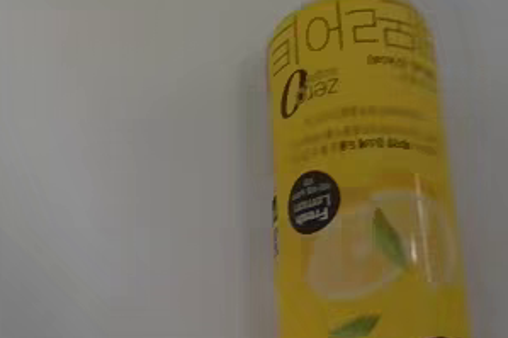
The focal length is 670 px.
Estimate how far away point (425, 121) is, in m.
0.224
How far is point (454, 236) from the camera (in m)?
0.217
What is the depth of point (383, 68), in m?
0.225
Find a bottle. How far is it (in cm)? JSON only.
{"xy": [364, 260], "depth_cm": 20.7}
